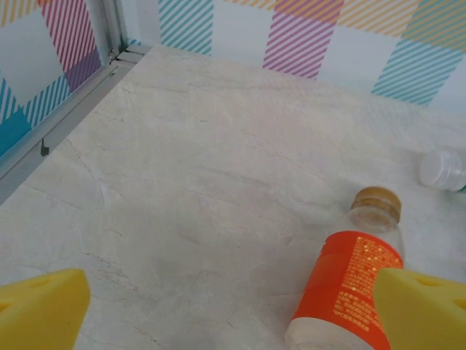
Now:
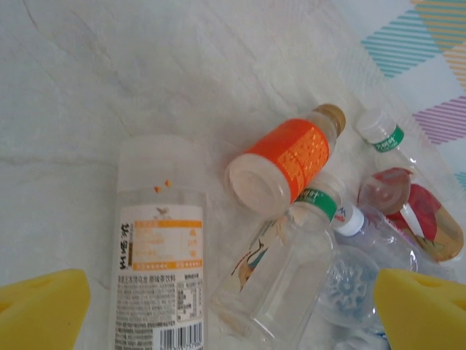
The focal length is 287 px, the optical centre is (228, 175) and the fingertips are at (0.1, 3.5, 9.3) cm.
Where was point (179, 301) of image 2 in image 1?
out of view
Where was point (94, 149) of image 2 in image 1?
out of view
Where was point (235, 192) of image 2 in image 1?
out of view
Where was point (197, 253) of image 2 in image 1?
out of view
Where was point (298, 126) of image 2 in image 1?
[341, 245]
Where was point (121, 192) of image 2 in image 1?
out of view
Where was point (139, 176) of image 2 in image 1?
out of view
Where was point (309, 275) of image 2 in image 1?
out of view
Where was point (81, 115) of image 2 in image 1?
out of view
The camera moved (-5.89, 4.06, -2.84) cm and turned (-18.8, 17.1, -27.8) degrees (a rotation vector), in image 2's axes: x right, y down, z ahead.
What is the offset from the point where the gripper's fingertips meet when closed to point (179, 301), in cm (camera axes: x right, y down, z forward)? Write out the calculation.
In image 1: out of view, so can't triangulate
Depth by eye ≈ 15.2 cm
Right of the camera = (x - centre x) × depth / focal length = (179 - 228) × 15.2 / 287 = -2.6 cm
Down from the camera = (y - centre y) × depth / focal length = (301 - 175) × 15.2 / 287 = 6.7 cm
From the fingertips = (right, down, depth) - fingertips = (-2.6, 6.7, 15.2) - (0.1, 3.5, 9.3) = (-2.7, 3.2, 5.9) cm
Would the fingertips close on that exact spot? no
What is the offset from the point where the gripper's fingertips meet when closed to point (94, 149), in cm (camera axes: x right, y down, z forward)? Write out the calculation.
In image 1: out of view, so can't triangulate
Depth by eye ≈ 20.0 cm
Right of the camera ≈ -9.5 cm
Down from the camera ≈ -1.9 cm
From the fingertips = (right, down, depth) - fingertips = (-9.5, -1.9, 20.0) - (0.1, 3.5, 9.3) = (-9.6, -5.4, 10.7) cm
Would the fingertips close on that exact spot? no
